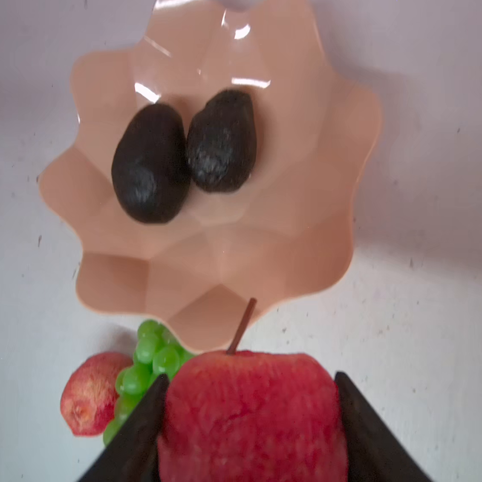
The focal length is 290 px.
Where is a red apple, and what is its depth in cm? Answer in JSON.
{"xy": [88, 395], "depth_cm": 22.1}
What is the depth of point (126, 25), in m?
0.309
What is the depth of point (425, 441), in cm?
20.9
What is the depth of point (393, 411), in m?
0.216
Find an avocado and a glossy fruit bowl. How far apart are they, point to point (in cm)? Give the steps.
Avocado: pixel (151, 171), depth ≈ 21.7 cm
Glossy fruit bowl: pixel (264, 243), depth ≈ 23.5 cm
Offset across the image ≈ 10.1 cm
Depth offset = 23.5 - 21.7 = 1.8 cm
Straight-line distance = √(offset across the image² + depth offset²) = √(10.1² + 1.8²) = 10.3 cm
